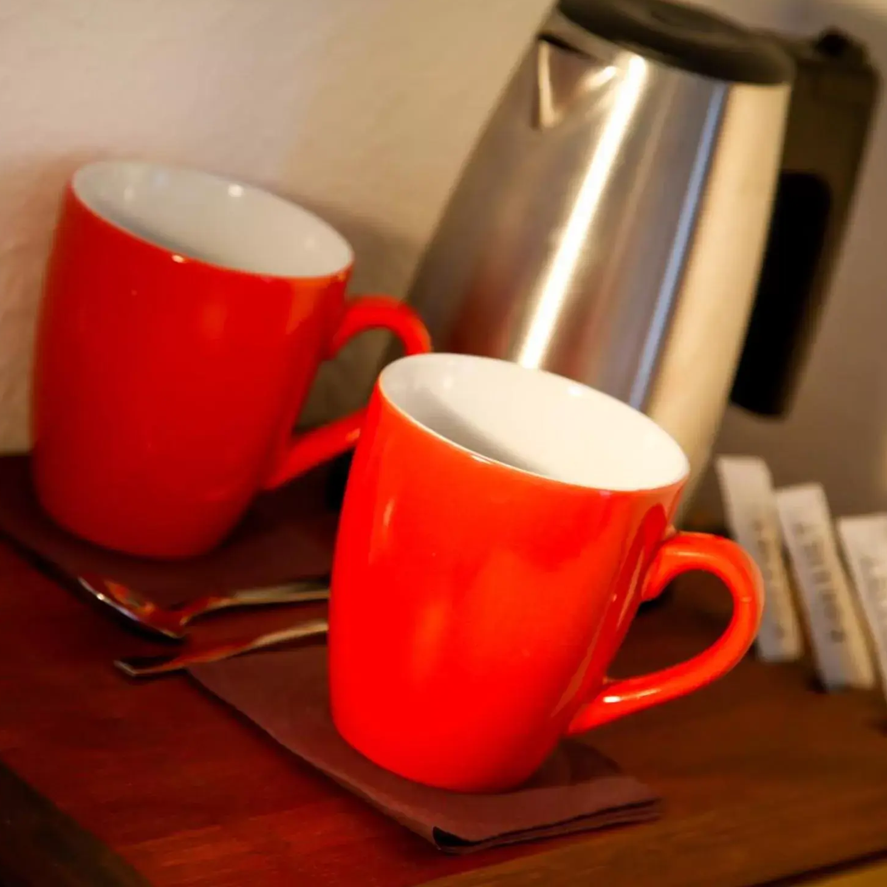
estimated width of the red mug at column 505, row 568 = 10.6 centimetres
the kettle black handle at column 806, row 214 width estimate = 2.4 centimetres
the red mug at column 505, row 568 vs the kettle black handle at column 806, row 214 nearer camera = the red mug
